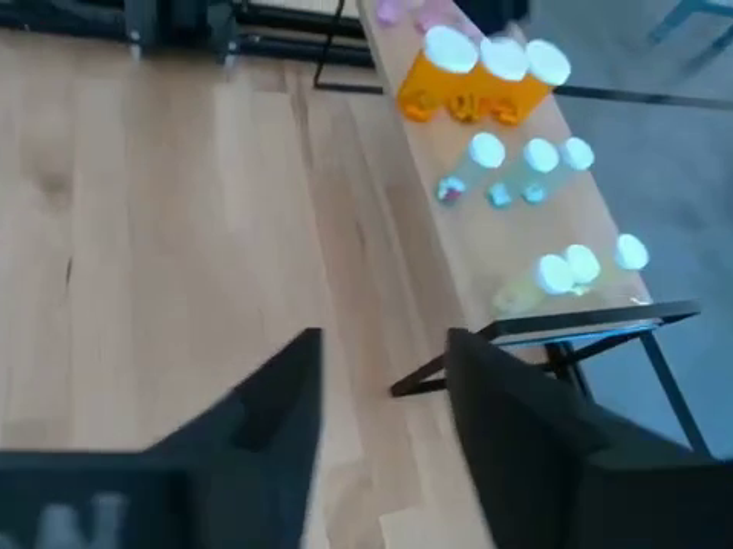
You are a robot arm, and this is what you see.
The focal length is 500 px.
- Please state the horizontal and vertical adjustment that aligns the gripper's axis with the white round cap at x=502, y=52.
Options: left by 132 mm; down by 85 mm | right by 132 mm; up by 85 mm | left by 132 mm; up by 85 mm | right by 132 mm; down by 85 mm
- right by 132 mm; up by 85 mm
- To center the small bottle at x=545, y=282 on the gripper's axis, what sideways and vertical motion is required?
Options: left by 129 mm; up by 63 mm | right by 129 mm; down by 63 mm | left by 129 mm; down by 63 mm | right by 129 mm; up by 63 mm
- right by 129 mm; down by 63 mm
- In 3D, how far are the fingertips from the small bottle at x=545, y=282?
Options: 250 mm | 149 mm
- 250 mm
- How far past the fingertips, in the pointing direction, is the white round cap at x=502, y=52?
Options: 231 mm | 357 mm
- 357 mm
